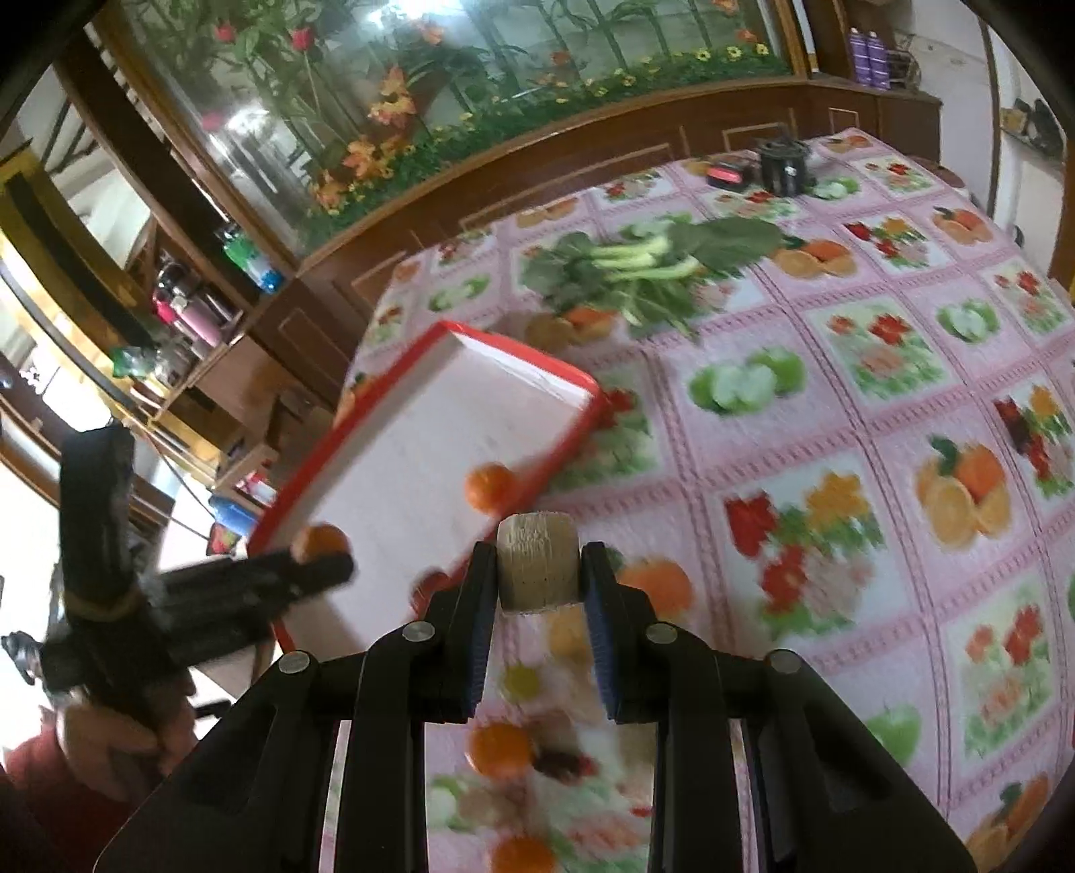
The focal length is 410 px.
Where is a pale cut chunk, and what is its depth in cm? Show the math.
Pixel: (537, 570)
Edges: (534, 512), (542, 610)
Size in the image = sqrt((542 - 534)**2 + (610 - 512)**2) = 98 px
Physical size ~ 2.8 cm
Distance from the camera = focal length * physical size / size in the image = 410 * 2.8 / 98 = 11.7 cm
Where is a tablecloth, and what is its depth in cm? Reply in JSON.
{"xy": [839, 430], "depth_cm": 20.6}
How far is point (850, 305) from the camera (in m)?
0.24
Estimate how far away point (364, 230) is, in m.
1.04
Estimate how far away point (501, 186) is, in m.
1.01
